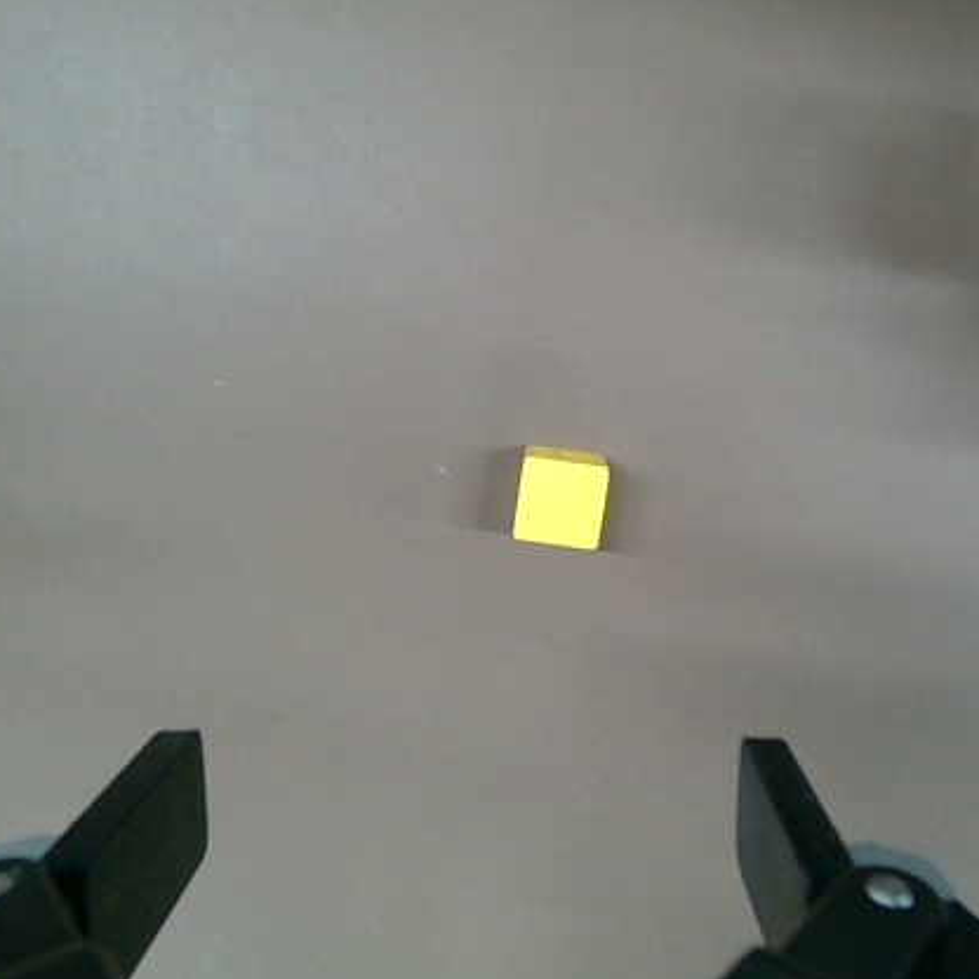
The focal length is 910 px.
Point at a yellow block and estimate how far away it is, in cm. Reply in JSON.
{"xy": [563, 485], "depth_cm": 52.3}
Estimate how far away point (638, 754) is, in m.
0.594
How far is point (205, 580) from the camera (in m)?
0.584
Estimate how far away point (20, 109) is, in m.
0.546
